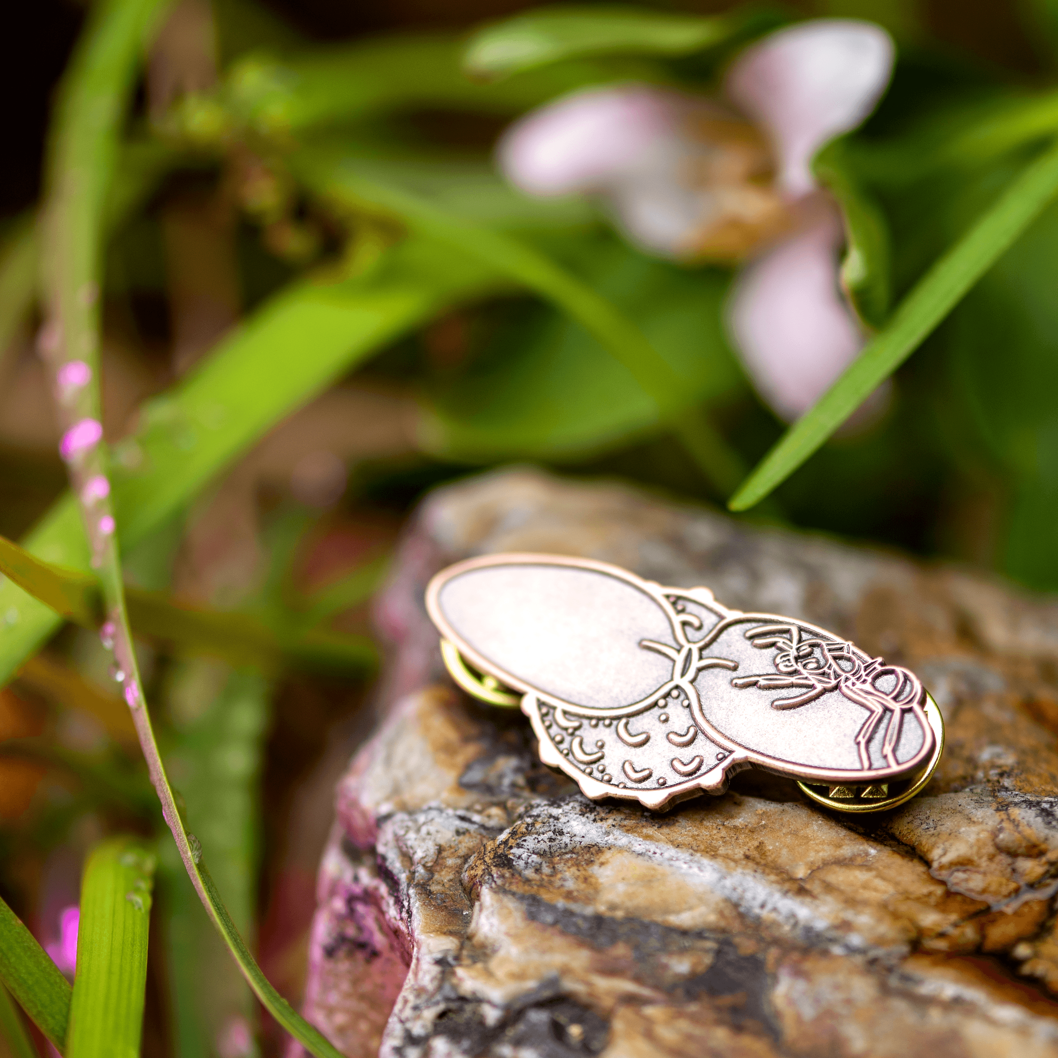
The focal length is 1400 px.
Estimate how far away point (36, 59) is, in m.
0.195
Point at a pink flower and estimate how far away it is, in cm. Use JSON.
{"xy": [731, 187], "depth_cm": 14.1}
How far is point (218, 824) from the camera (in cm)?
12.4
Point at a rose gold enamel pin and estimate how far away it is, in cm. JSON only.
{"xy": [680, 686], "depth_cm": 9.9}
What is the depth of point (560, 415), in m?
0.154
